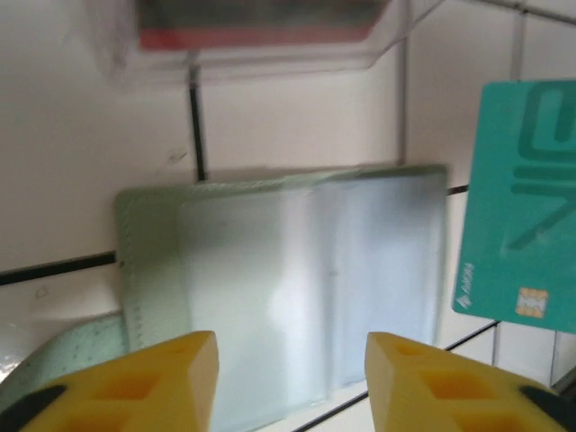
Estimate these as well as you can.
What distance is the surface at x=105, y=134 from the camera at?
Roughly 105 mm
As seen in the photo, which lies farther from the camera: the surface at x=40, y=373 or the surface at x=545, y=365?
The surface at x=545, y=365
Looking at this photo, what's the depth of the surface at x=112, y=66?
Roughly 102 mm
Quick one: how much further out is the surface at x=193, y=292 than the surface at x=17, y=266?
Roughly 21 mm
